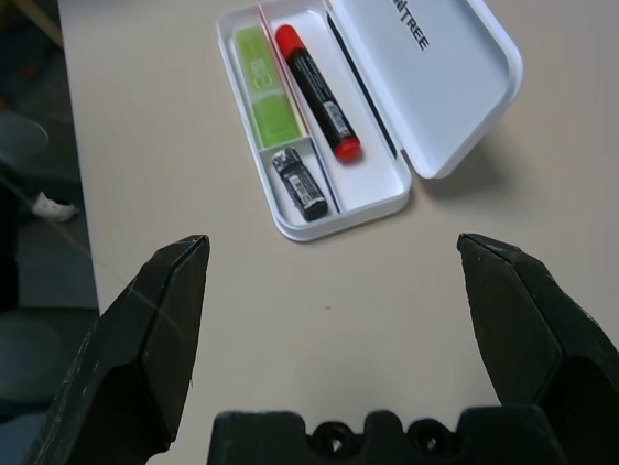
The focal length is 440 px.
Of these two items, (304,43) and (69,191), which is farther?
(69,191)

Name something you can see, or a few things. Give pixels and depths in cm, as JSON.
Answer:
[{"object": "pencil case", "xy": [368, 106], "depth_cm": 29.0}, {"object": "flat green bar", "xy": [264, 98], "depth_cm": 28.7}, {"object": "red marker", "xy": [317, 77], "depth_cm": 28.9}]

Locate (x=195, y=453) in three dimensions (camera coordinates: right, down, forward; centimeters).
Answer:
(-5.8, 11.2, 21.9)

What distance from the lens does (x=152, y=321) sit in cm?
8.3

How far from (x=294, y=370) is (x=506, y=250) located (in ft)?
0.51

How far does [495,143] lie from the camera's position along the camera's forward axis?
283 millimetres

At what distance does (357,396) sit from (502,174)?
16.2cm

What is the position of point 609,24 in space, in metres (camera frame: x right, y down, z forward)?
(0.222, -0.153, 0.319)

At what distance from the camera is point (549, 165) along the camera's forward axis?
0.27 metres

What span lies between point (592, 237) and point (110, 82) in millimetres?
341

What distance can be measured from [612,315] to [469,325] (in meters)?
0.08

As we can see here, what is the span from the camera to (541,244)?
0.833 feet

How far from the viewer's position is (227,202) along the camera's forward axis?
275mm

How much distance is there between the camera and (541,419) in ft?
0.21

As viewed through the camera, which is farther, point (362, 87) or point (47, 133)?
point (47, 133)

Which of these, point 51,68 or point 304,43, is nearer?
point 304,43

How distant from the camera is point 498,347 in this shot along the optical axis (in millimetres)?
100

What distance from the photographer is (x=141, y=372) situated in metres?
0.08
